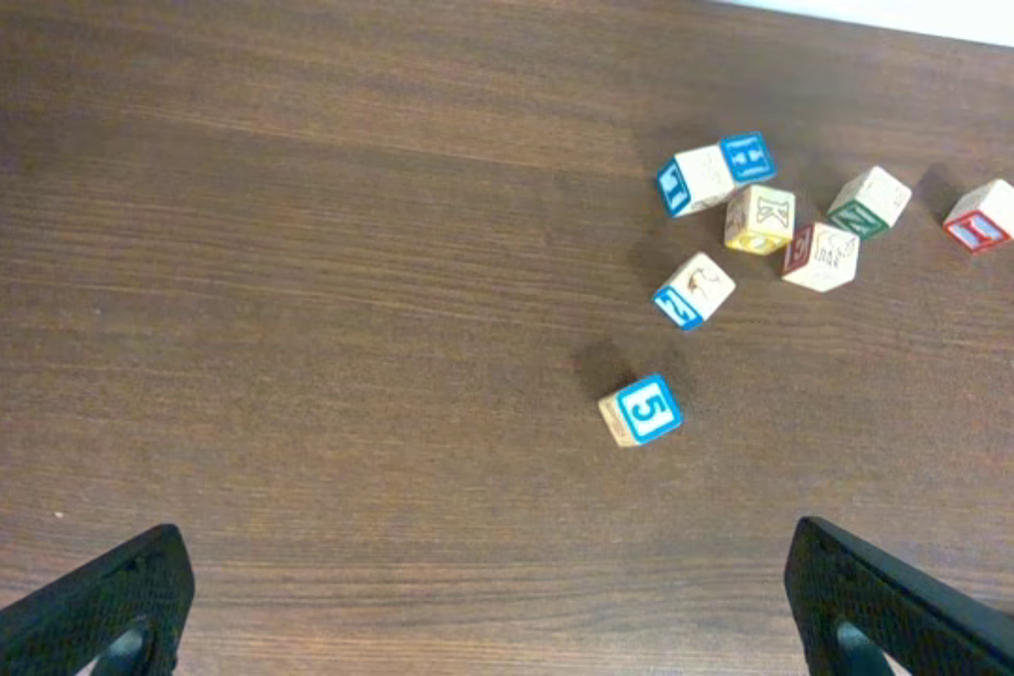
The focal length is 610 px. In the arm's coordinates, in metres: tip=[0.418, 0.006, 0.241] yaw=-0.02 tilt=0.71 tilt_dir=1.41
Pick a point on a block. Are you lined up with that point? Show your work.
Block: pixel (690, 297)
Where the gripper would land if lowered vertically: (434, 508)
Offset right in the picture ≈ 0.143 m
Offset up in the picture ≈ 0.120 m
Picture right, in the arm's axes = (cos(yaw), sin(yaw)) = (cos(-0.02), sin(-0.02)) = (1.000, -0.020)
Picture up, in the arm's axes = (-sin(yaw), cos(yaw)) = (0.020, 1.000)
Move = offset right · picture right + offset up · picture up = 0.143 · (1.000, -0.020) + 0.120 · (0.020, 1.000) = (0.145, 0.117) m
Goal = tip + move = (0.418, 0.006) + (0.145, 0.117) = (0.563, 0.123) m
Distance to move = √(0.145² + 0.117²) = 0.186 m
Lined up (within 0.02 m)? 0.186 ≥ 0.02, so no
